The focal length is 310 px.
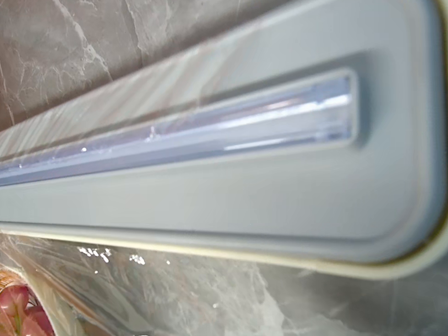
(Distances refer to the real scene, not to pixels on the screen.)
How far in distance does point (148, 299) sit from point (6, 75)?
0.305 meters

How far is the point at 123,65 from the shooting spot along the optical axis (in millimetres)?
210

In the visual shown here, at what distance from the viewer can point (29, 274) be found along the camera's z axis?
0.189 metres

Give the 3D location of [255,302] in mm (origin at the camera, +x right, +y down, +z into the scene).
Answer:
(13, 55, 129)

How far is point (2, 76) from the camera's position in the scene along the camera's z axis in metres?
0.347

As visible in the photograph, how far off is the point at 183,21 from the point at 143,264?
0.431ft

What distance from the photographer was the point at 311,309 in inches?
4.53

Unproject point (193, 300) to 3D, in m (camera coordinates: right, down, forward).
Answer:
(-0.015, 0.062, 0.149)

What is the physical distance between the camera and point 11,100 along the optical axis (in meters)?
0.324

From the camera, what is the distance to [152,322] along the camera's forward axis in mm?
166

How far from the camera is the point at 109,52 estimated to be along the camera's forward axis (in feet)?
0.729

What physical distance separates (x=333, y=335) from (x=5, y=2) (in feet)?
1.479

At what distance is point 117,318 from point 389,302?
0.156m

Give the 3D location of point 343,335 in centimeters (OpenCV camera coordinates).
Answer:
(4.3, 5.7, 10.7)

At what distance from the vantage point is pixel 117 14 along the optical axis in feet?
0.724

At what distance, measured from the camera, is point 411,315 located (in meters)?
0.097
